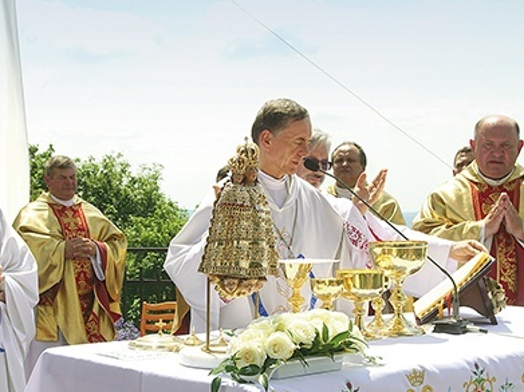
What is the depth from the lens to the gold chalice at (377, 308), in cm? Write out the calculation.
Edge pixels: (376, 269), (376, 338)
True size parallel to the image plane ~ 27.0 cm
Size in the image = 338 - 269 = 69 px
Focal length ~ 990 px
Depth = focal length * true size / size in the image = 990 * 27.0 / 69 = 387.4 cm
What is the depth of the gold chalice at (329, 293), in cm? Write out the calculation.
Edge pixels: (311, 287), (344, 287)
True size parallel to the image plane ~ 11.8 cm
Size in the image = 344 - 311 = 33 px
Depth = focal length * true size / size in the image = 990 * 11.8 / 33 = 354.0 cm
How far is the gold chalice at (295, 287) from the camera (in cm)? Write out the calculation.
Edge pixels: (295, 259), (297, 312)
True size parallel to the image plane ~ 19.1 cm
Size in the image = sqrt((297 - 295)**2 + (312 - 259)**2) = 53 px
Depth = focal length * true size / size in the image = 990 * 19.1 / 53 = 356.8 cm
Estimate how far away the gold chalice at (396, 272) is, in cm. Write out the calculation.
Edge pixels: (398, 240), (398, 336)
True size parallel to the image plane ~ 37.1 cm
Size in the image = 336 - 240 = 96 px
Depth = focal length * true size / size in the image = 990 * 37.1 / 96 = 382.6 cm
